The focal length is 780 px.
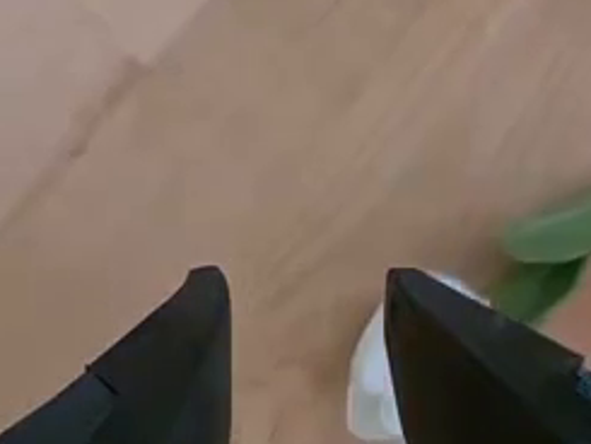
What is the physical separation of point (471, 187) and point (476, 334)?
16.5 cm

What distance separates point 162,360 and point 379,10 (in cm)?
17.4

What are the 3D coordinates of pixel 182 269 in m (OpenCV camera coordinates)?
(-0.030, 0.012, 0.201)

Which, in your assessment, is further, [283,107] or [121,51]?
[283,107]

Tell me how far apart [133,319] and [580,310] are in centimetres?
15.1

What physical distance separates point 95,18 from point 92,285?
67 millimetres

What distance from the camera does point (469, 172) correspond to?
24.4 cm

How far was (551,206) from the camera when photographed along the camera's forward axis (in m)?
0.26

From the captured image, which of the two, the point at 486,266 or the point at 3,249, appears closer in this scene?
the point at 3,249

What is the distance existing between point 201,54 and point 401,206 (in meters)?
0.07

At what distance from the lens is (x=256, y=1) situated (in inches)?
8.28

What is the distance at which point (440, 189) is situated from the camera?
0.24 m

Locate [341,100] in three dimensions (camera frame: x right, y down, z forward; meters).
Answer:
(0.013, -0.035, 0.223)

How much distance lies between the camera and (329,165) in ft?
0.73

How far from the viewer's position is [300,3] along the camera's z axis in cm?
21.7

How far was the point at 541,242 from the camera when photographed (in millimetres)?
244

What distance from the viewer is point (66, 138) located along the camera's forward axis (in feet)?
0.61

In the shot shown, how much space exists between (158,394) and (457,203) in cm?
18.4

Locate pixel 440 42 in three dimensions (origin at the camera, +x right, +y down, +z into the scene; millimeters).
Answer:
(43, -55, 239)

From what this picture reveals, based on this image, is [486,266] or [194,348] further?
[486,266]

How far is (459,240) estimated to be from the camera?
24.2 cm

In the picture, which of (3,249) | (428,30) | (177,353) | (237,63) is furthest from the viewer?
(428,30)

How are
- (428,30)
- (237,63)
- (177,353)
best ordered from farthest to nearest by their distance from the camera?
(428,30), (237,63), (177,353)
